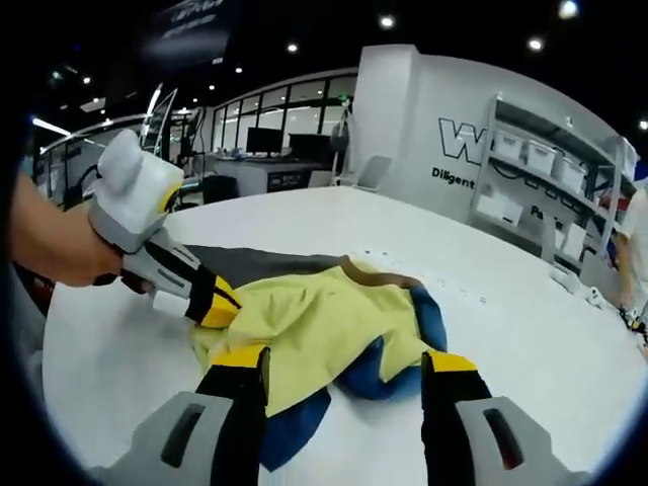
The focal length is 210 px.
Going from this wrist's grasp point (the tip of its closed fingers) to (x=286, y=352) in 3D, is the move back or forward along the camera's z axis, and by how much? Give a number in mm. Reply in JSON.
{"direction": "forward", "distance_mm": 20}

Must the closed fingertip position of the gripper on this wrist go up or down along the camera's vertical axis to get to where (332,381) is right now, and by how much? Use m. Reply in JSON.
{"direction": "down", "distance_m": 0.055}

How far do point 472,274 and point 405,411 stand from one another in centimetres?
33.6

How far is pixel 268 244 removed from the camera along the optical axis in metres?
0.373

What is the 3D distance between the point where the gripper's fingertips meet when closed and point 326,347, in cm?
3.9

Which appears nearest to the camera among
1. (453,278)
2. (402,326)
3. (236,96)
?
(402,326)

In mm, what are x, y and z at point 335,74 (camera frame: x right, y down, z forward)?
(11, -3076, 2747)

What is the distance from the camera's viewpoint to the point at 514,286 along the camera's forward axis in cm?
35.3

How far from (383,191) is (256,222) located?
7.264 ft

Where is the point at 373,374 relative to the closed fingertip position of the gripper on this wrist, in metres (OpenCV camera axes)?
(0.017, 0.034, 0.012)

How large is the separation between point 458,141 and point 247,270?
8.352 ft

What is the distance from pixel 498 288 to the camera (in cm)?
33.7

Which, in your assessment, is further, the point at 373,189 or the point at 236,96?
the point at 236,96

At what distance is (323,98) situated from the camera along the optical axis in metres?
3.124

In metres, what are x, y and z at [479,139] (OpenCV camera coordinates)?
(1.591, -1.256, 1.723)

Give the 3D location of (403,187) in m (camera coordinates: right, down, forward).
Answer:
(0.838, -0.798, 2.453)

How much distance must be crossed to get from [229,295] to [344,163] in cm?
250.4

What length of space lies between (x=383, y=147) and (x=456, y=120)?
3.135 feet

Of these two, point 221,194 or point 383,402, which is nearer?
point 383,402

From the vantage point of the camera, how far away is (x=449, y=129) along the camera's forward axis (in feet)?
6.219

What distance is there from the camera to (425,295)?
9.87 inches

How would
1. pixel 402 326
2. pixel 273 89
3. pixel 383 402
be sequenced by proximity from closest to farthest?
pixel 383 402 → pixel 402 326 → pixel 273 89

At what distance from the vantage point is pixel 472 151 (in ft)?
5.998

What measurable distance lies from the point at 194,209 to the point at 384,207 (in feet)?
2.069

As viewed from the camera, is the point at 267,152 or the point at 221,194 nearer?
the point at 221,194

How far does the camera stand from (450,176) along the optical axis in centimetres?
208.3

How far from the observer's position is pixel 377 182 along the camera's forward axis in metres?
1.976
